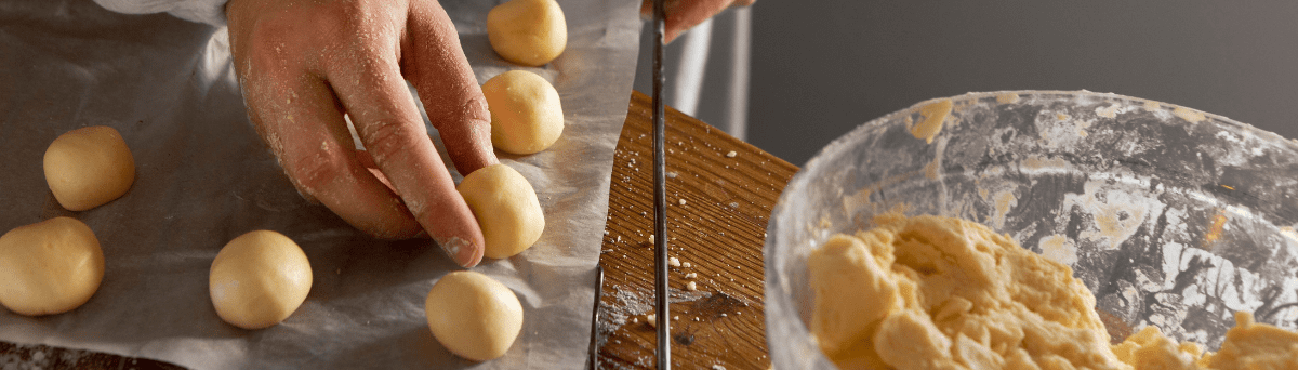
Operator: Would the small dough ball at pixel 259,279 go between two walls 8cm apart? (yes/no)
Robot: Yes
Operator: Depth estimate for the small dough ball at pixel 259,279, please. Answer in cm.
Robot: 33.5cm
